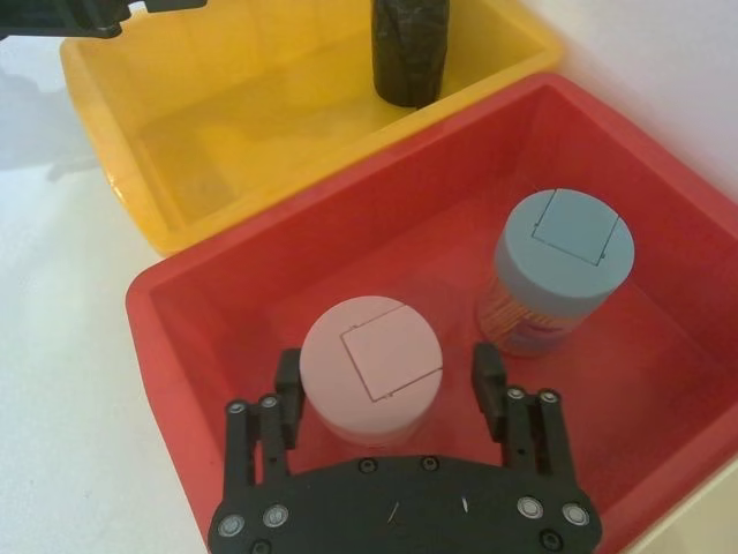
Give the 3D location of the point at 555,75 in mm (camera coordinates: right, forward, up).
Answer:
(95, 232, 104)

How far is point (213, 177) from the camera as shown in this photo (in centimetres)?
29.4

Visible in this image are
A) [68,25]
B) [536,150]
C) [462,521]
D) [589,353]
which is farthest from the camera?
[536,150]

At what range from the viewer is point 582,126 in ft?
0.733

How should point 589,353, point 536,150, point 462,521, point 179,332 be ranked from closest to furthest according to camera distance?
point 462,521, point 179,332, point 589,353, point 536,150

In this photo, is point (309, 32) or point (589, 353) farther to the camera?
point (309, 32)

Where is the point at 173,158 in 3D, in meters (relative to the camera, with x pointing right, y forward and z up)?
(-0.132, 0.302, 0.079)

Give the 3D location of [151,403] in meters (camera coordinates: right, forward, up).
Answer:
(-0.081, 0.166, -0.047)

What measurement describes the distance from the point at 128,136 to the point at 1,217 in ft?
0.412

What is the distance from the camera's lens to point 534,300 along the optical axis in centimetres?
17.3

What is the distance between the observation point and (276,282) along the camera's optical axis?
0.231 meters

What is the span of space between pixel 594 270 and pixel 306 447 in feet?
0.496

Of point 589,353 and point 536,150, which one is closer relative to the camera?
point 589,353

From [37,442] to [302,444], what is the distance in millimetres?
139

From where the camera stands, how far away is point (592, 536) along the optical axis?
0.317 feet

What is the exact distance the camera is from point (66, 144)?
311 millimetres

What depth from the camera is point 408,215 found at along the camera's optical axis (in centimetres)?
25.3

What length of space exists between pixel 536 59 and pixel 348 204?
5.07 inches

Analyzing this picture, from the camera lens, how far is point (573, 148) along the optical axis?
23.5cm

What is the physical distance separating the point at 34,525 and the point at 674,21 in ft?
1.234

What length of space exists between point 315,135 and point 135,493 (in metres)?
0.231

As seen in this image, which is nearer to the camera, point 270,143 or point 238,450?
point 238,450

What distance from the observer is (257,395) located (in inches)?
9.02
